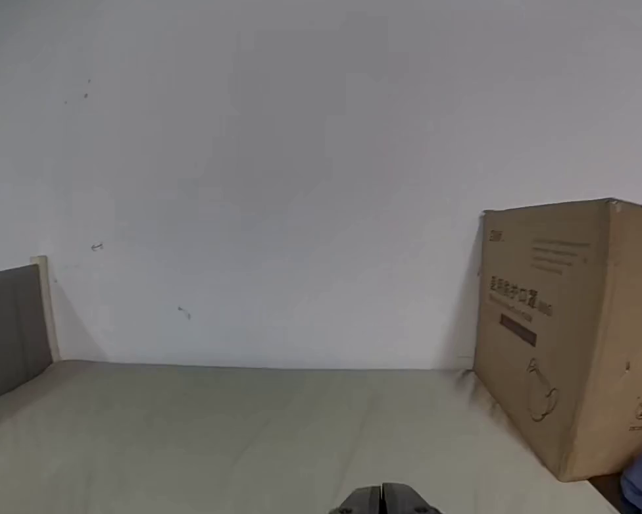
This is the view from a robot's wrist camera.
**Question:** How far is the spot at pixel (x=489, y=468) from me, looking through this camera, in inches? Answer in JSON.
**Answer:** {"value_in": 21.4}

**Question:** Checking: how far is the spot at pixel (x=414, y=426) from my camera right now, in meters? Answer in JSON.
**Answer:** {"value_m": 0.720}

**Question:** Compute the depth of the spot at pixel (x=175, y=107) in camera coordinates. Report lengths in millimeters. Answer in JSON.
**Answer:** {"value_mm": 1119}

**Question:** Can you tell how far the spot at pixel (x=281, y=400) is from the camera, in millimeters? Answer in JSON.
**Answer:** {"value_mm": 879}

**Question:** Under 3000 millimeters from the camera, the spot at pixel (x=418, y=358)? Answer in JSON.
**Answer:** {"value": true}

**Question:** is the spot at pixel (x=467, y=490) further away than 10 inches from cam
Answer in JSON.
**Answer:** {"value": true}

